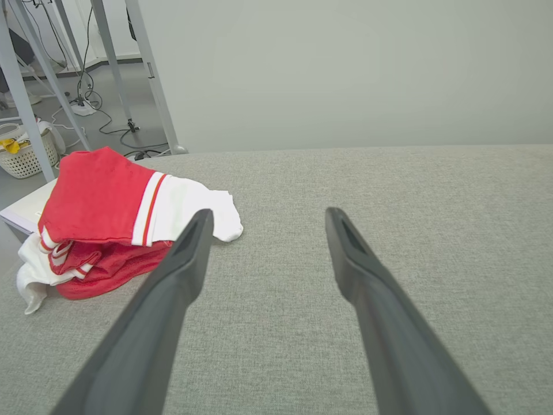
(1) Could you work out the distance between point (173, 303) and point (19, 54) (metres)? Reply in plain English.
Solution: My estimate is 2.347 metres.
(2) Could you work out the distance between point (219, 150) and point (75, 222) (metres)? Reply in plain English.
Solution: My estimate is 0.494 metres.
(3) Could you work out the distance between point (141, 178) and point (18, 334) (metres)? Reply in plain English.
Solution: My estimate is 0.170 metres.
